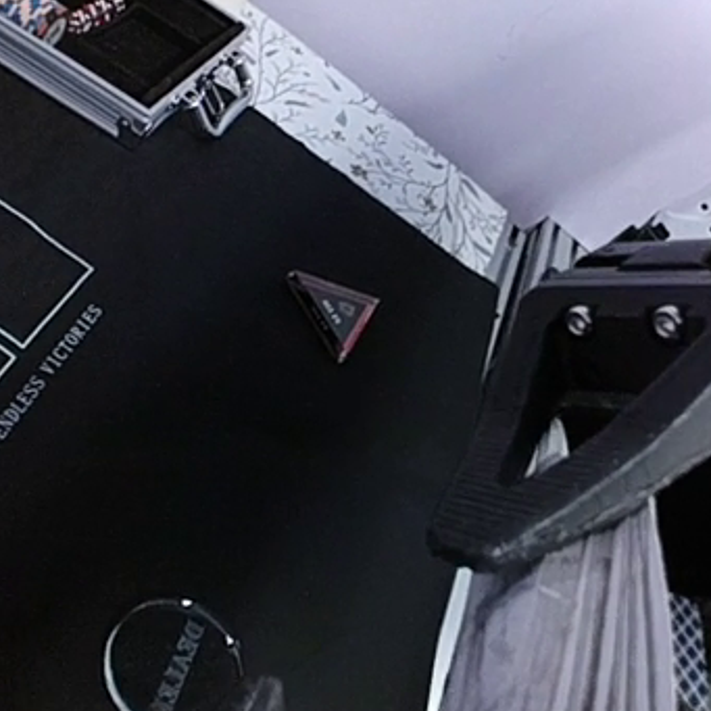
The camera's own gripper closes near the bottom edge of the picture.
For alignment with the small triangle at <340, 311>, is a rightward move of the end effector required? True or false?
false
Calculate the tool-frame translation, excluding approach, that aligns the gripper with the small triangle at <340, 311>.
7.1 cm left, 8.6 cm down
